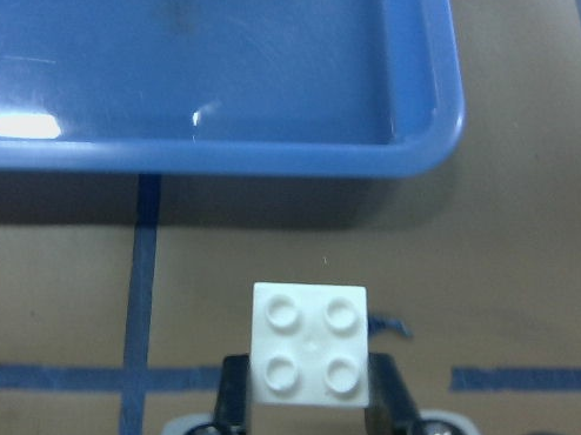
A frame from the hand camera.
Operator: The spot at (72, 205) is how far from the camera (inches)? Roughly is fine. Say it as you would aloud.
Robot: ten inches
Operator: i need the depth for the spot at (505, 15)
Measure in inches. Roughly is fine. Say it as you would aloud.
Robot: twelve inches
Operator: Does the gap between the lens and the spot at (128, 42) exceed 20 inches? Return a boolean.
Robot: false
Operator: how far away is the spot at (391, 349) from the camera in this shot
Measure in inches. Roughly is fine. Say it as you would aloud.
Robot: ten inches
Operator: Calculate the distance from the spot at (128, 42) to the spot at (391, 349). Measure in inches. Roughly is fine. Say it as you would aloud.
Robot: eight inches
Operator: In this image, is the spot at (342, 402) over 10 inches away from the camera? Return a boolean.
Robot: false
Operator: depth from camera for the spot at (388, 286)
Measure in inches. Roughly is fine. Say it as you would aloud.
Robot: ten inches
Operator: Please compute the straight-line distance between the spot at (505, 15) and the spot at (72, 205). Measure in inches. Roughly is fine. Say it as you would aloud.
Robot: ten inches
